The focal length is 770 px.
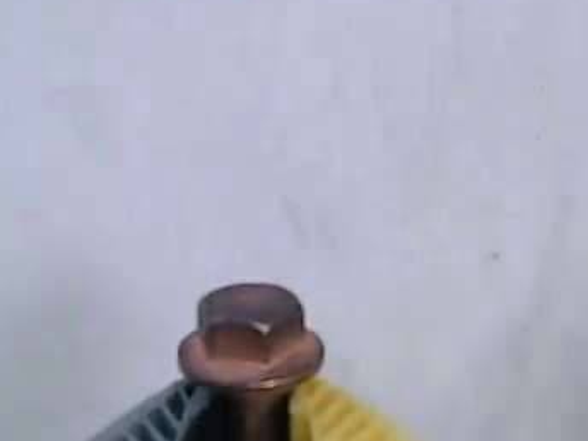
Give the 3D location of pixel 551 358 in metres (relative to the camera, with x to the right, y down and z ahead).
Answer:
(0.063, 0.034, 0.189)

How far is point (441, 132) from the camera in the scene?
0.624 ft

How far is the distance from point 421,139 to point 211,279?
0.211 feet

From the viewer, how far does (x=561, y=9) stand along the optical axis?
7.29 inches

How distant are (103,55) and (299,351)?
11.6 centimetres

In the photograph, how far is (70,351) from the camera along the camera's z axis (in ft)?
0.671

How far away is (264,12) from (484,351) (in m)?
0.101

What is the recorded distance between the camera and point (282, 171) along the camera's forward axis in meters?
0.196

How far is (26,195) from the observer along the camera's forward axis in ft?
0.671

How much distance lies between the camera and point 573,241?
187 millimetres

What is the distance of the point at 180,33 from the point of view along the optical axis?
19.7 cm

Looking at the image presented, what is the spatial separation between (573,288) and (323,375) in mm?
65

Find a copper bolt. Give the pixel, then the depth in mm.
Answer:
[250, 378], 112 mm

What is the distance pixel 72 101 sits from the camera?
202mm

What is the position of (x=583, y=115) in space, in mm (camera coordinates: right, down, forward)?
(69, -25, 186)
